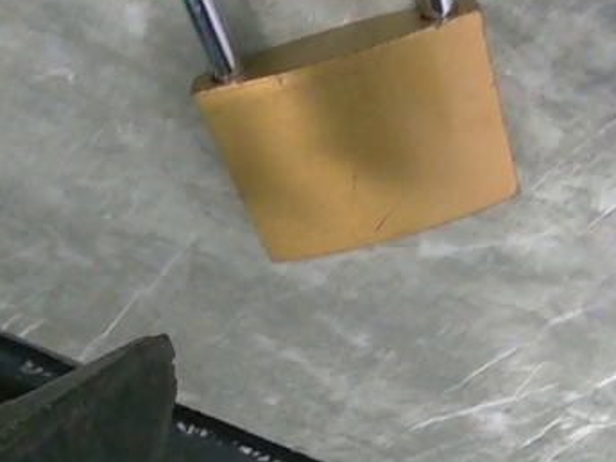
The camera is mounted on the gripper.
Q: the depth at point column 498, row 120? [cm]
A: around 18.0 cm
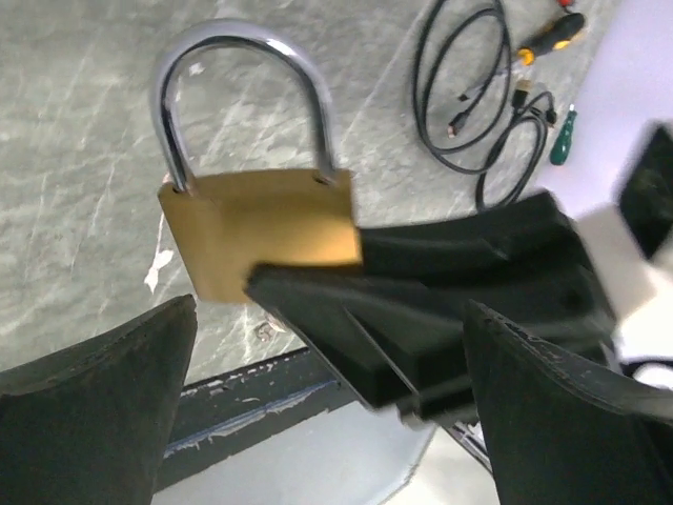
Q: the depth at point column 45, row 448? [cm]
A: around 7.6 cm
